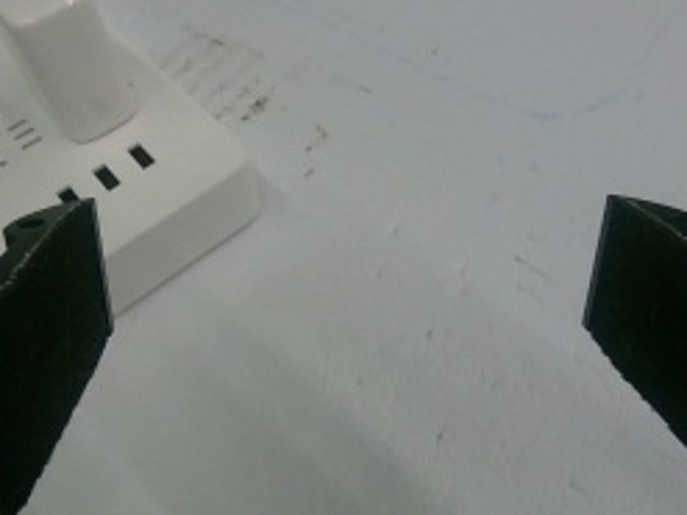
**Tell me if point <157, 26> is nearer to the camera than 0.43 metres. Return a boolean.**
True

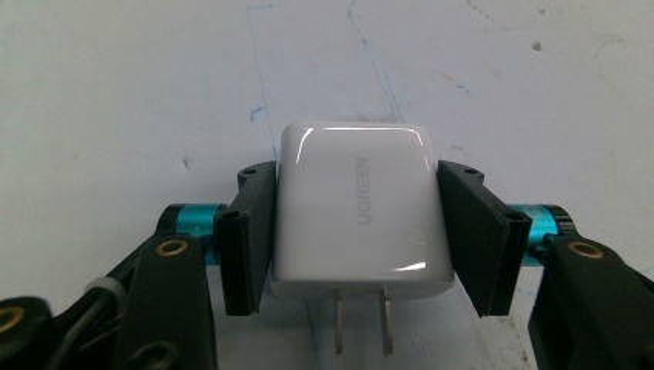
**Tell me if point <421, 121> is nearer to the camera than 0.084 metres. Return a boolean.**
False

